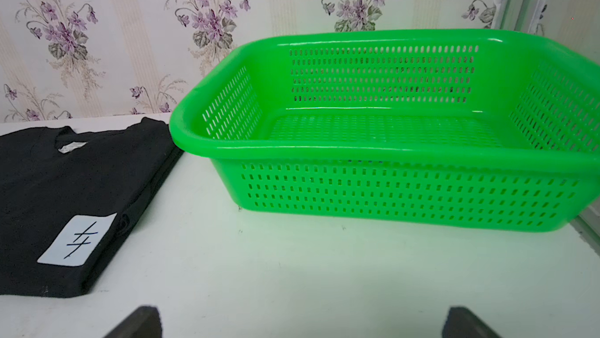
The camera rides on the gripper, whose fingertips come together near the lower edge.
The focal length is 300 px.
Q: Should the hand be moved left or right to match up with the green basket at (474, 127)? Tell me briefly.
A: Confirmed: right.
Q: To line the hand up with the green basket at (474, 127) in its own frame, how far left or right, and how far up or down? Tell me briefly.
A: It's 22.6 cm right and 5.5 cm down.
